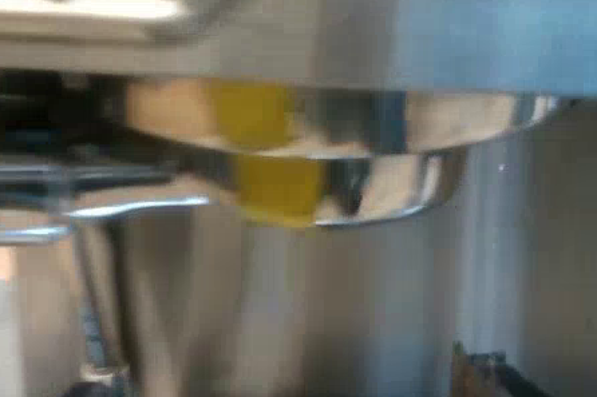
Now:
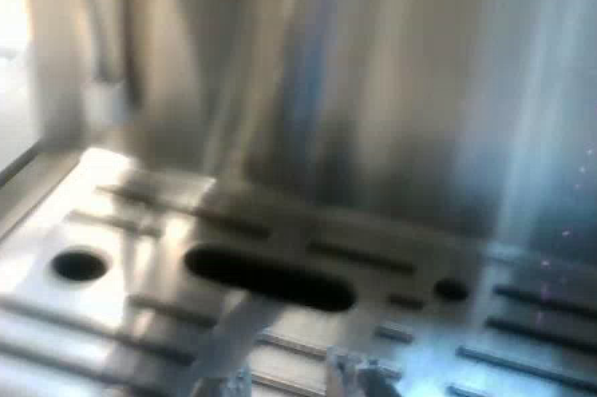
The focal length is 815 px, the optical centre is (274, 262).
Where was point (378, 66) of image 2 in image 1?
[393, 334]
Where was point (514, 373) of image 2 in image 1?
out of view
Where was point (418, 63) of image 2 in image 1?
[435, 329]
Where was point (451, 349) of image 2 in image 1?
out of view
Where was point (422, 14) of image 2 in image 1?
[436, 285]
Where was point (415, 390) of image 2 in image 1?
out of view
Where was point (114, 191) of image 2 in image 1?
out of view
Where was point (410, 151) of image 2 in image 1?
out of view
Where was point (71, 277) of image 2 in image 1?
out of view
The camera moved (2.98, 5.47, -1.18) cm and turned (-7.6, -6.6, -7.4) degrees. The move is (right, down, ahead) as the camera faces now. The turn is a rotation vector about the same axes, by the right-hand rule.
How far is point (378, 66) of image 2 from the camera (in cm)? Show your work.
Match in image 1: (393, 334)
Lens distortion: small
Corrected for the turn = (393, 334) rotated by (7.6, 6.6, 7.4) degrees = (487, 247)
Shift in y = 247 - 66 = 181 px
Pixels from centre = 247 - 262 = -15 px
Depth = (focal length * move down - pixels from centre * move ahead) / shift = (815 * 5.47 - (-15) * (-1.18)) / 181 = (4458.05 - 17.7) / 181 = 4440.35 / 181 = 24.5 cm
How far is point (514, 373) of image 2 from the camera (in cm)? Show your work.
Match in image 1: out of view, so can't triangulate
Depth by eye ~ 22.5 cm
